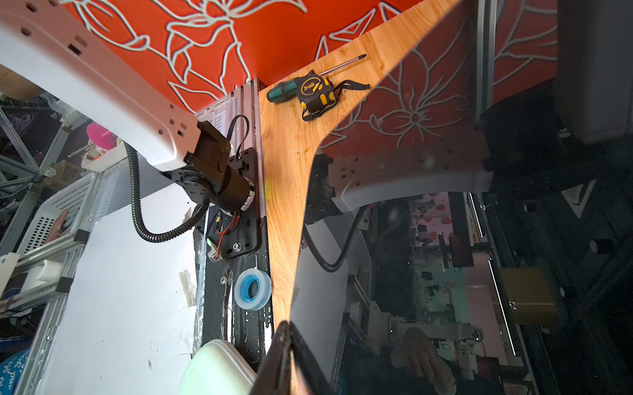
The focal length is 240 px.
Q1. What's the depth of the spot at [191, 377] in this frame in mm?
A1. about 282 millimeters

Q2. How far back from the lens is the spot at [147, 108] in mm?
A2. about 248 millimeters

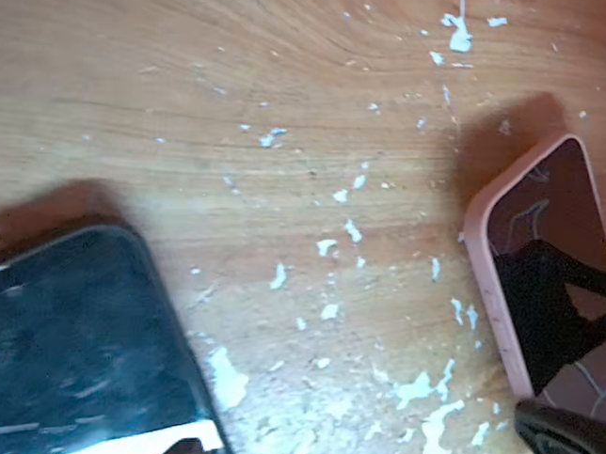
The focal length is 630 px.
Q3. What's the depth of the spot at [86, 171] in this frame in mm?
A3. about 205 millimeters

Q4. How far back from the lens is the spot at [215, 281] in mm?
A4. about 226 millimeters

